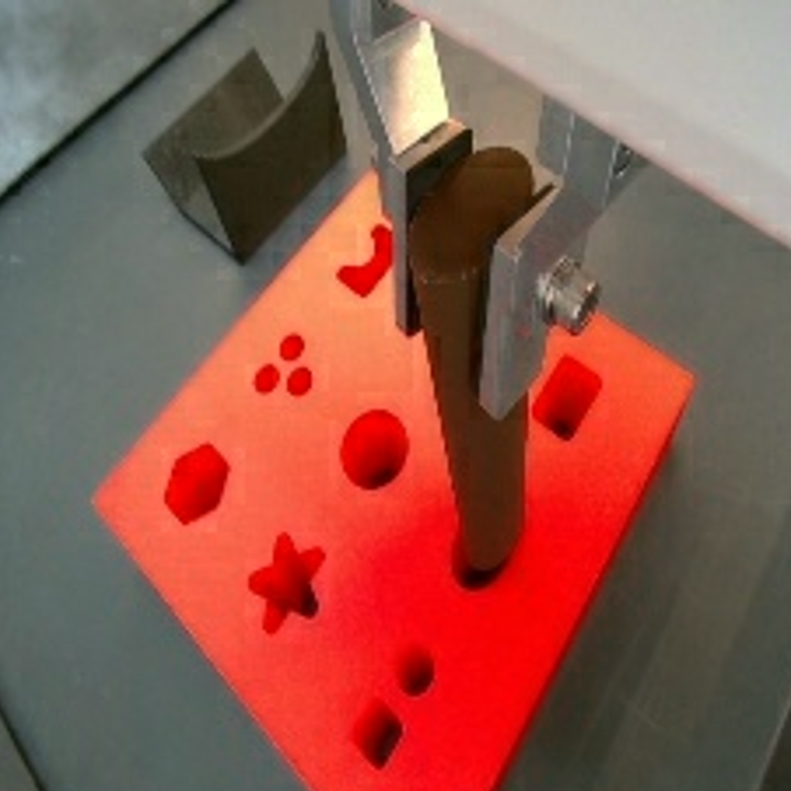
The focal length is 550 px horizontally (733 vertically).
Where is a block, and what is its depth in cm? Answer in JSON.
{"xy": [201, 561], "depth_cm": 26.8}
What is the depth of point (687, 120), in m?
0.063
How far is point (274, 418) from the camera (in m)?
0.297
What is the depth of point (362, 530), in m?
0.266
